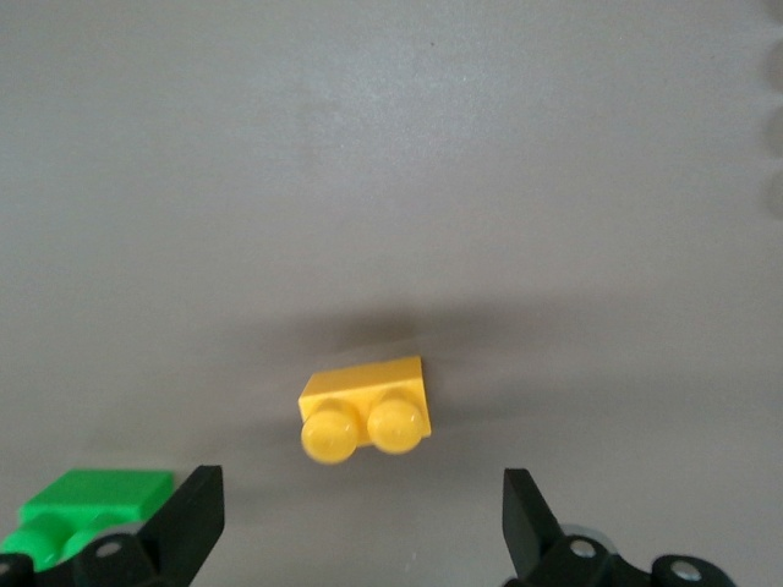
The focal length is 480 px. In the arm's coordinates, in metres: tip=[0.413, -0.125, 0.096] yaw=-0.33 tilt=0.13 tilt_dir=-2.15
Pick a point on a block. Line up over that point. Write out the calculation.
Block: pixel (368, 404)
Spot straight below the gripper: (376, 408)
Gap right in the picture ≈ -0.005 m
Gap up in the picture ≈ -0.002 m
Picture right, in the arm's axes = (cos(yaw), sin(yaw)) = (cos(-0.33), sin(-0.33)) = (0.946, -0.324)
Picture up, in the arm's axes = (-sin(yaw), cos(yaw)) = (0.324, 0.946)
Move = gap right * picture right + gap up * picture up = -0.005 * (0.946, -0.324) + (-0.002) * (0.324, 0.946) = (-0.005, 0.000) m
New position = tip + move = (0.413, -0.125) + (-0.005, 0.000) = (0.408, -0.125) m
Distance to move = sqrt((-0.005)^2 + 0.000^2) = 0.005 m
Lined up before moving (within 0.02 m)? 0.005 < 0.02, so yes
